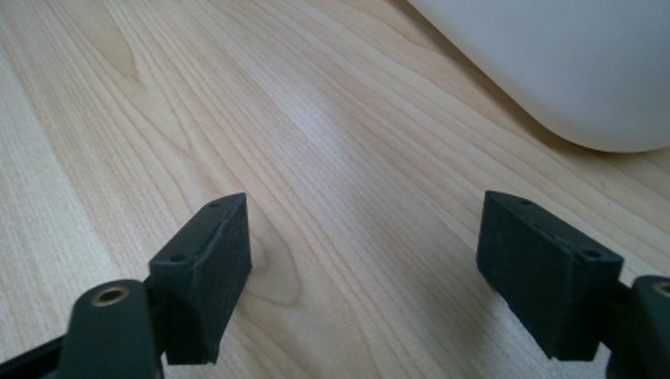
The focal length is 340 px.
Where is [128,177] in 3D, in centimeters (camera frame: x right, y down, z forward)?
(-7.1, -0.5, 11.9)

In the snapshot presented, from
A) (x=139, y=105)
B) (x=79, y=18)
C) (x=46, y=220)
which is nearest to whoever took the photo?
(x=46, y=220)

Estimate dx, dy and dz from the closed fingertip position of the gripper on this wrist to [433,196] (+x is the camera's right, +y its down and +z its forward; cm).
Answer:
(2.4, -0.6, 0.3)

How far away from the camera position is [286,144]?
0.413 ft

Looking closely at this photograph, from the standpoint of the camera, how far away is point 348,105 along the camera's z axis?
136 millimetres

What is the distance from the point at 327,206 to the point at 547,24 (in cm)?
8.5

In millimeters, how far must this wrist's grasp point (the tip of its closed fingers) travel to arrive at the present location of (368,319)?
33

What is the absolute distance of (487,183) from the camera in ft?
0.384

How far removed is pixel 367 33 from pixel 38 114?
0.140m

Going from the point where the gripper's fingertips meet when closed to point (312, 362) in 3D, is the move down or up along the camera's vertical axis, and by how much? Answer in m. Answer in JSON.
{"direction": "down", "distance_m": 0.037}

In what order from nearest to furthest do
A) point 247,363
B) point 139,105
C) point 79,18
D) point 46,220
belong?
point 247,363
point 46,220
point 139,105
point 79,18

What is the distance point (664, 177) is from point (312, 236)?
123 millimetres

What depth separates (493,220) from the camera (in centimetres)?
8.4

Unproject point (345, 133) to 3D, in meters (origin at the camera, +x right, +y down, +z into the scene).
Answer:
(0.004, -0.021, 0.128)

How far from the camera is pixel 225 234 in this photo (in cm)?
7.4

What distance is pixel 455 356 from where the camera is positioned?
9.1cm

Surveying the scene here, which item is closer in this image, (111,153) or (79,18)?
(111,153)

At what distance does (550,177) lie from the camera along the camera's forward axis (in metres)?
0.118

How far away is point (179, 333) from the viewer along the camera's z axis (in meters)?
0.062

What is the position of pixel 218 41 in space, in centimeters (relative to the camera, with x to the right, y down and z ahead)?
(-5.2, -6.8, 15.6)

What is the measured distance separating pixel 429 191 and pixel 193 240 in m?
0.077

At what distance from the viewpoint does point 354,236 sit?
108 mm

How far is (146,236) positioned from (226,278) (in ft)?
0.163

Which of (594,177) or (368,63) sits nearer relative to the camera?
(594,177)

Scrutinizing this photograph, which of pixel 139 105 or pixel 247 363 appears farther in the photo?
pixel 139 105

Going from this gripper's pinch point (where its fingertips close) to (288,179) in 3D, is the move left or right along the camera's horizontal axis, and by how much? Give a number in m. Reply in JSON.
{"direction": "left", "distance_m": 0.025}

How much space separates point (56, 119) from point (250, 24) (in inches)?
3.56
